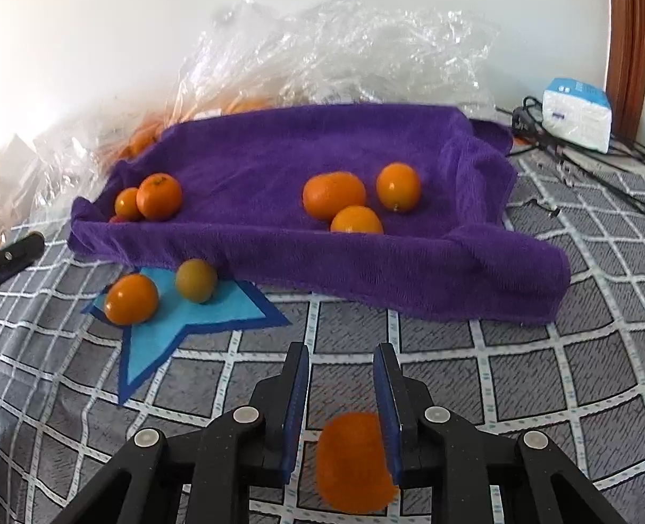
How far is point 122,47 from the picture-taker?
395 mm

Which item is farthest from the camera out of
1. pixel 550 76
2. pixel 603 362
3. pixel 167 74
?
pixel 167 74

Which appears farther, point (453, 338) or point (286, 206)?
point (286, 206)

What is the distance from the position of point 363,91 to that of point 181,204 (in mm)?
228

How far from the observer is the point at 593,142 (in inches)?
10.23

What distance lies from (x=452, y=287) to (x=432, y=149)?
17.1cm

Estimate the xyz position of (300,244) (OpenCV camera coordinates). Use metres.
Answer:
(-0.011, -0.009, 0.171)

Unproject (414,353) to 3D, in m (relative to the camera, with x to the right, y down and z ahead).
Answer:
(0.044, 0.044, 0.149)

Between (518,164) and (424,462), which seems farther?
(518,164)

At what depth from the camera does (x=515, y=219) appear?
0.650 ft

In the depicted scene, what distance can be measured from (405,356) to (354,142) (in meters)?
0.227

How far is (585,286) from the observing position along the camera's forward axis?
0.469 feet

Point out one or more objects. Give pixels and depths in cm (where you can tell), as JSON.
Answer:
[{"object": "blurred orange", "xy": [355, 463]}, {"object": "purple towel", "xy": [281, 147], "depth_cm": 32.7}, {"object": "greenish fruit", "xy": [195, 280], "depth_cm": 18.6}, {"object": "white-blue box", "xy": [577, 114], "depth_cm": 25.6}]

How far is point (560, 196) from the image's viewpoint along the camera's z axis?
20.8 cm

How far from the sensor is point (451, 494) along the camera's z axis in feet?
0.154

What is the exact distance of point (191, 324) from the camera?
185mm

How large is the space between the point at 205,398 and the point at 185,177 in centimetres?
24.7

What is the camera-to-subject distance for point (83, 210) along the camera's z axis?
0.805 ft
